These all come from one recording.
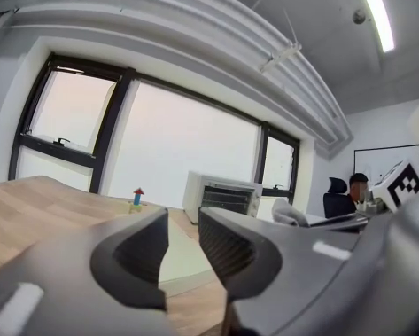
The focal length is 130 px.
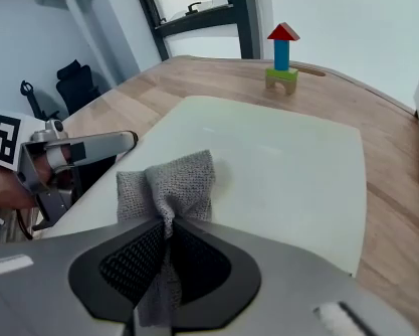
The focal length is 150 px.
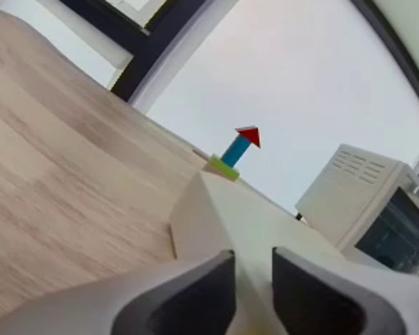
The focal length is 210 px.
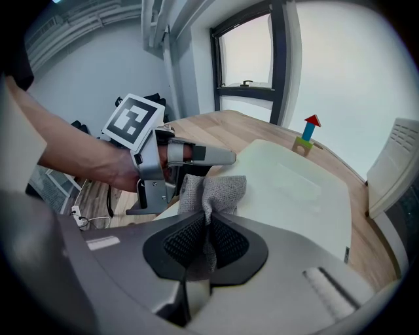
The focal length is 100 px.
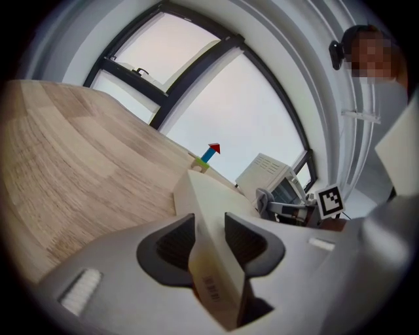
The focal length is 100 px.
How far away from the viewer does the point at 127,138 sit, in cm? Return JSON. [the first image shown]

{"estimate_cm": 99.5}

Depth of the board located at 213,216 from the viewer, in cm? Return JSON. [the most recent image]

{"estimate_cm": 12.8}

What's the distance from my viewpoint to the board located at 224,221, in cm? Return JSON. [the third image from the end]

{"estimate_cm": 13.8}

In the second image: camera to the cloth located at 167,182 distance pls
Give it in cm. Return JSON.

{"estimate_cm": 10.6}

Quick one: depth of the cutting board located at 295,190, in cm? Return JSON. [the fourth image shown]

{"estimate_cm": 11.2}

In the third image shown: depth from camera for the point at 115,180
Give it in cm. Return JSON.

{"estimate_cm": 21.5}

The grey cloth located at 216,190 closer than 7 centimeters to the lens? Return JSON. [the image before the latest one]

{"estimate": false}

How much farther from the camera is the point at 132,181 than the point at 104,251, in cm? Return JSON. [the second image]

{"estimate_cm": 5.2}

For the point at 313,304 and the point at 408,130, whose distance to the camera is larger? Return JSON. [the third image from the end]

{"estimate": "point at 408,130"}

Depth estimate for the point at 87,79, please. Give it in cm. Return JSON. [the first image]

{"estimate_cm": 72.3}

